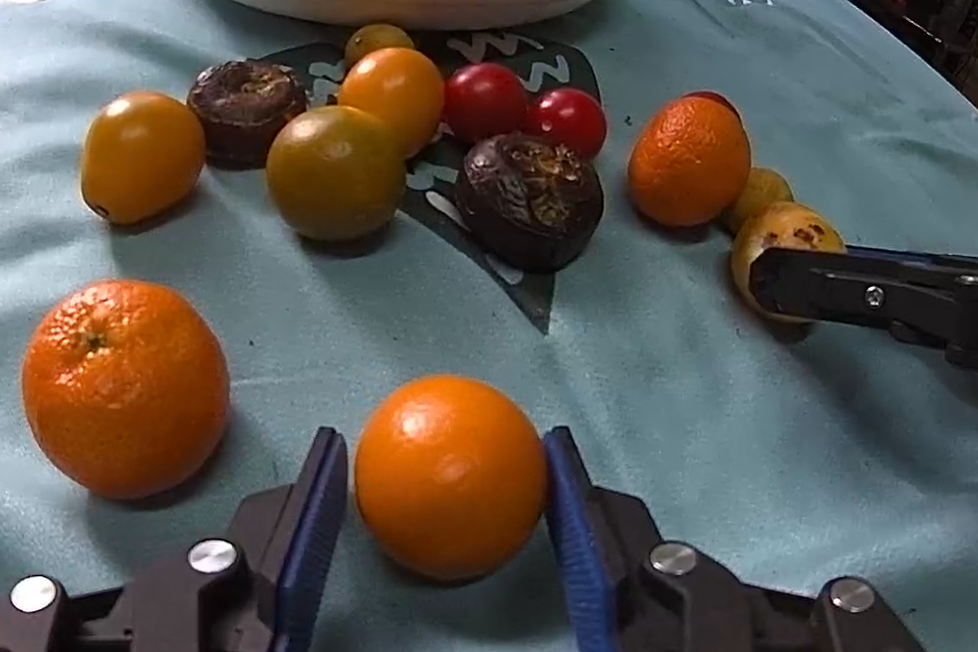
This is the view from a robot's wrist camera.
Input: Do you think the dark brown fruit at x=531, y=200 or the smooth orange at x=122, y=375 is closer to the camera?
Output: the smooth orange
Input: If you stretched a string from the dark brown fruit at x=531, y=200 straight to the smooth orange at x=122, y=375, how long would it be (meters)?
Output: approx. 0.112 meters
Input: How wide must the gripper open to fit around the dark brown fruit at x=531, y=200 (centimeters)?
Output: approx. 4.1 centimeters
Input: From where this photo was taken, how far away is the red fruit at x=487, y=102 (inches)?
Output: approx. 7.8 inches
